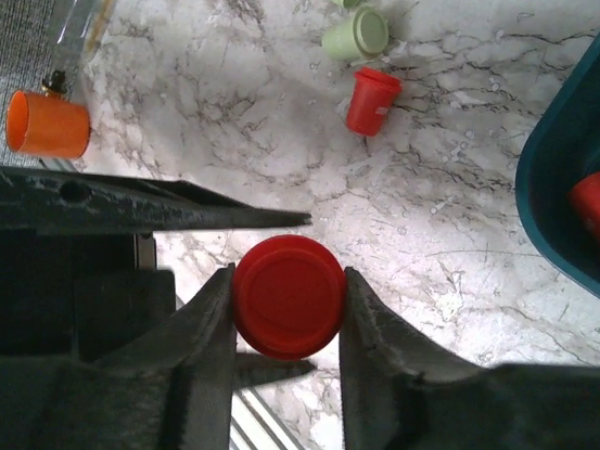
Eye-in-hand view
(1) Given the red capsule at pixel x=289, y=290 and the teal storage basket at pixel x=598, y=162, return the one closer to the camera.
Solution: red capsule
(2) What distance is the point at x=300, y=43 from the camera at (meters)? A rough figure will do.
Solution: 0.37
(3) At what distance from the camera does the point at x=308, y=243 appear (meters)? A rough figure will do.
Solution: 0.13
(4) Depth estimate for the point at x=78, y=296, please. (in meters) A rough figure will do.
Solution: 0.16
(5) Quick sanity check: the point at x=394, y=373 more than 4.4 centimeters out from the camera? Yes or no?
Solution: Yes.
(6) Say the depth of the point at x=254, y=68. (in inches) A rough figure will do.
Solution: 16
